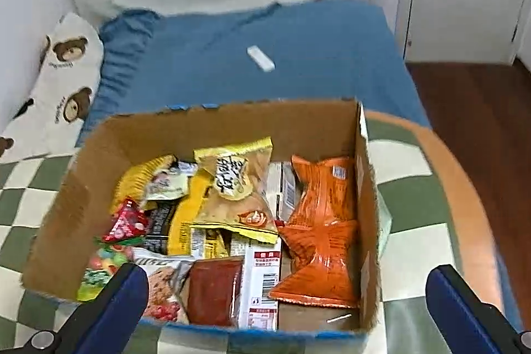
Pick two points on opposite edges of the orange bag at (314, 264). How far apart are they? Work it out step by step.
True size ≈ 7.3 cm
Edge pixels: (314, 226), (314, 305)
Size in the image = 305 - 226 = 79 px
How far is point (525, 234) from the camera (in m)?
1.096
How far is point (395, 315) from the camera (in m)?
0.279
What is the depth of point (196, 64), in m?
1.157
